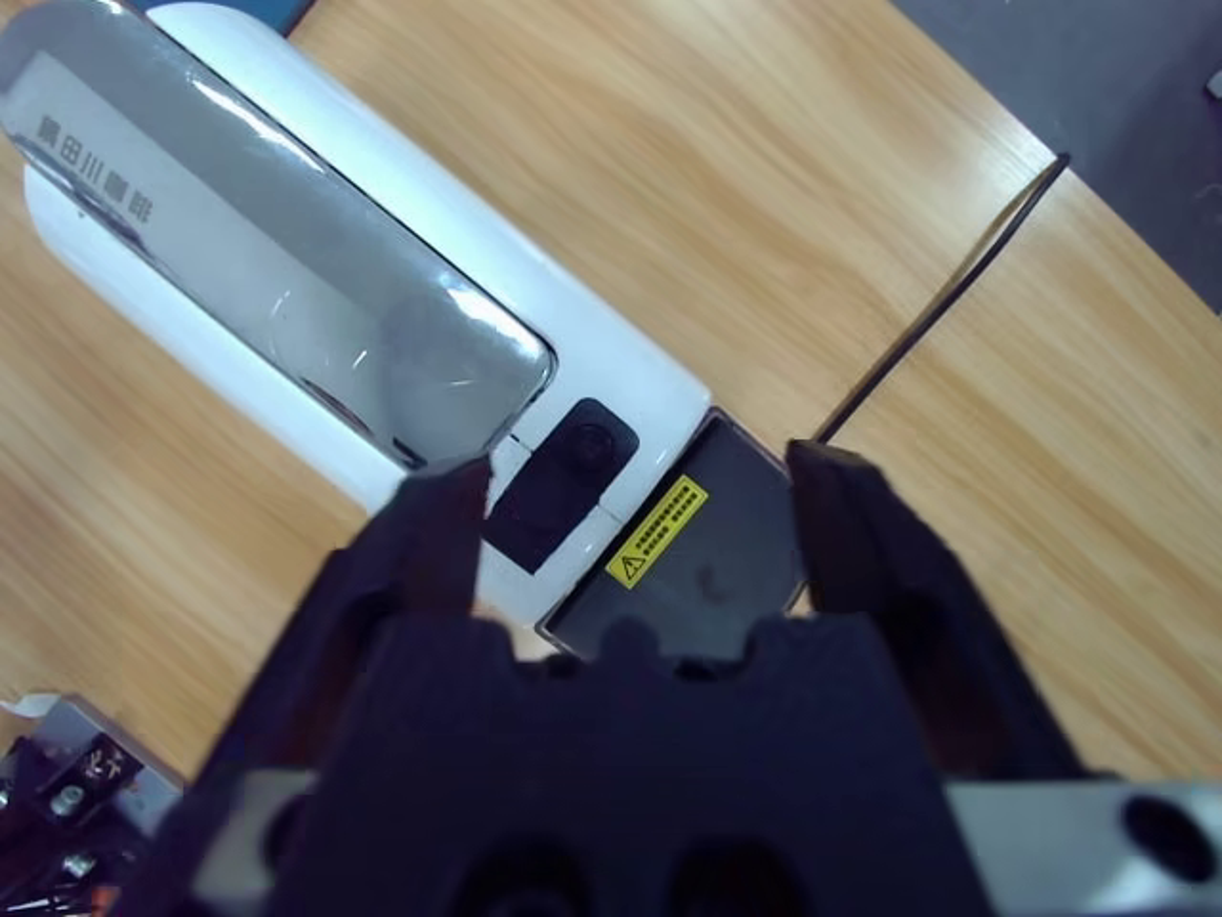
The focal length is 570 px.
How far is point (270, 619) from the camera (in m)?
0.366
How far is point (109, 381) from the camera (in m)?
0.353
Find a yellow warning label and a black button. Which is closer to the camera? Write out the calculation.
Yellow warning label: pixel (653, 533), depth: about 20.4 cm
Black button: pixel (569, 469), depth: about 15.1 cm
Compare the depths: 15.1 < 20.4
Closer to the camera: black button
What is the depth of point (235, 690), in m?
0.364
